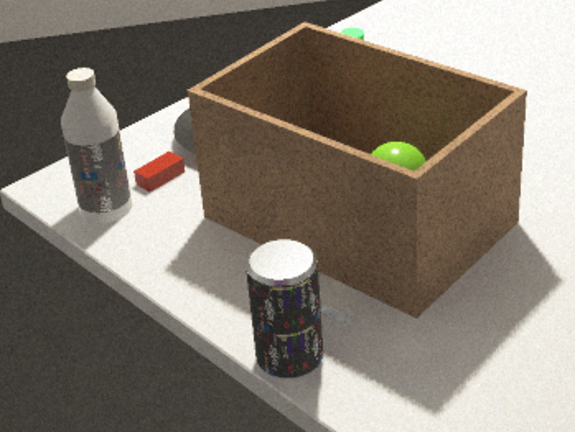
**Question:** The spot at pixel (74,393) or the can located at (285,309): which one is nearer the camera?
**Answer:** can located at (285,309)

**Question:** What's the as-the-crow-flies distance from the block located at (158,172) to the spot at pixel (457,140), in inches? Just the number.
**Answer:** 16.4

**Question:** What's the depth of the spot at pixel (287,185) in this frame, in inches? Just the number.
**Answer:** 44.0

**Question:** If you stretched a string from the bottle located at (94,150) straight to the can located at (285,309), how long would it be, in inches? Just the number.
**Answer:** 13.7

**Question:** Now determine: the block located at (158,172) or the spot at pixel (457,140), which is farther from the camera?
**Answer:** block located at (158,172)

